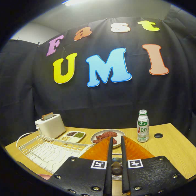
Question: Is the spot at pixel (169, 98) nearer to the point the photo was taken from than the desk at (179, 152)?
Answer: No.

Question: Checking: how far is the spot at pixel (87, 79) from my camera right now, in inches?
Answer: The spot at pixel (87, 79) is at a depth of 27.1 inches.

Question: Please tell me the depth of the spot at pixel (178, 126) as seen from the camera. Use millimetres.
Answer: From the viewpoint of this photo, the spot at pixel (178, 126) is 482 millimetres away.

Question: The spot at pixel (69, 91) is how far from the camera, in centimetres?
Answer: The z-distance from the camera to the spot at pixel (69, 91) is 75.4 centimetres.

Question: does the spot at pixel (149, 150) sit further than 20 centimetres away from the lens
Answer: Yes.

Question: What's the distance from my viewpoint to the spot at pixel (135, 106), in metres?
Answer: The spot at pixel (135, 106) lies at roughly 0.580 metres from the camera.

